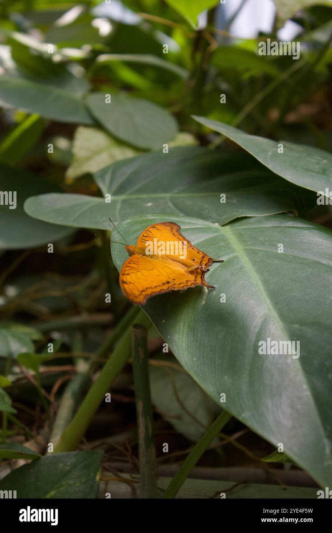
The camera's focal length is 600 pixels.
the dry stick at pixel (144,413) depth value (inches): 18.2
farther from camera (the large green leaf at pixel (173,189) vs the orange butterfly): large green leaf
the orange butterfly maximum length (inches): 2.8
